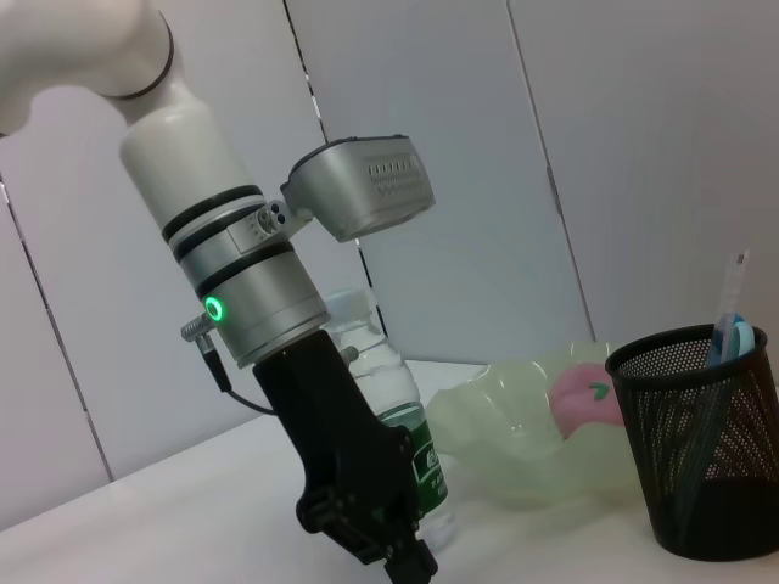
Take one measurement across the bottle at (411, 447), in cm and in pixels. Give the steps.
Real span: about 17.8 cm
Opposite edges: (341, 291), (452, 537)
Span in pixels = sqrt((452 - 341)^2 + (537 - 291)^2) = 270 px
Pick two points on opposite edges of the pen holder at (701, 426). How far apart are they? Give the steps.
Real span: about 12.9 cm
Opposite edges: (682, 328), (724, 559)
Span in pixels = sqrt((724 - 682)^2 + (559 - 328)^2) = 235 px
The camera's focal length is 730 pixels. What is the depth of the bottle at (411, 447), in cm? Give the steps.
Distance = focal length * real span / span in pixels = 730 * 17.8 / 270 = 48.1 cm
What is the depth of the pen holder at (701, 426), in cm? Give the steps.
Distance = focal length * real span / span in pixels = 730 * 12.9 / 235 = 40.1 cm
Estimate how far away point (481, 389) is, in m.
0.634
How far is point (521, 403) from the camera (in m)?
0.631
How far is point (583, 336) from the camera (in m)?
0.731
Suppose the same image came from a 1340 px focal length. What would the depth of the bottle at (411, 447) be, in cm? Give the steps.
Distance = focal length * real span / span in pixels = 1340 * 17.8 / 270 = 88.3 cm
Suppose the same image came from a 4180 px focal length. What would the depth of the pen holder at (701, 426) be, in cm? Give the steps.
Distance = focal length * real span / span in pixels = 4180 * 12.9 / 235 = 229.5 cm
